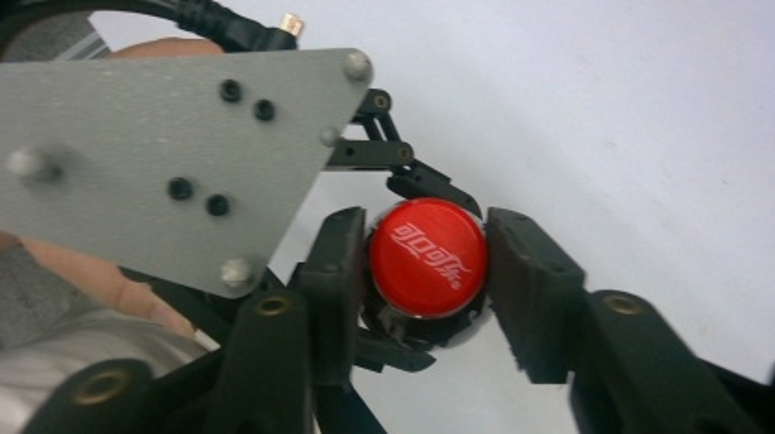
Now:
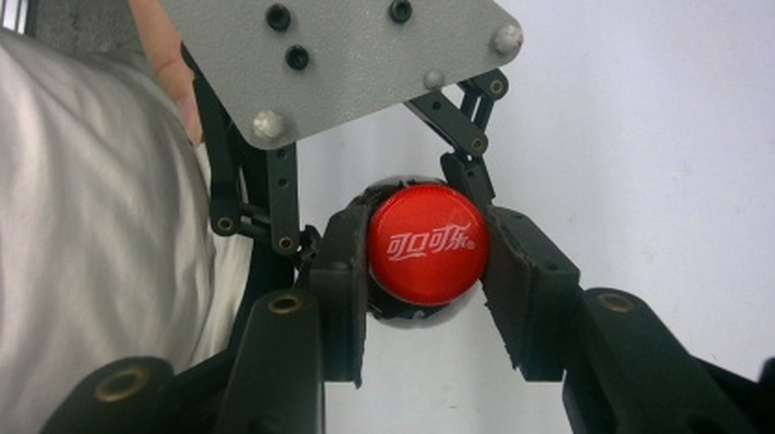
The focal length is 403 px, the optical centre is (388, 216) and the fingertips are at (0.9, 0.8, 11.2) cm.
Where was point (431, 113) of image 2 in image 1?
[351, 159]
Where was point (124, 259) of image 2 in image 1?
out of view
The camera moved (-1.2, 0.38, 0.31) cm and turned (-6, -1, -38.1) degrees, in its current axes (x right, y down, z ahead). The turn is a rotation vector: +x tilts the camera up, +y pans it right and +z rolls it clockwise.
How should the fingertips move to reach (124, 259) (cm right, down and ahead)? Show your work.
In image 1: out of view, so can't triangulate
Depth ≈ 27.0 cm
Right of the camera = (x - centre x) · depth / focal length = (124 - 388) · 27.0 / 403 = -17.7 cm
Down from the camera = (y - centre y) · depth / focal length = (259 - 216) · 27.0 / 403 = 2.9 cm
From the fingertips = (right, down, depth) - fingertips = (-17.7, 2.9, 27.0) - (0.9, 0.8, 11.2) = (-18.6, 2.1, 15.8) cm
If I closed now, would that point be between the fingertips? no
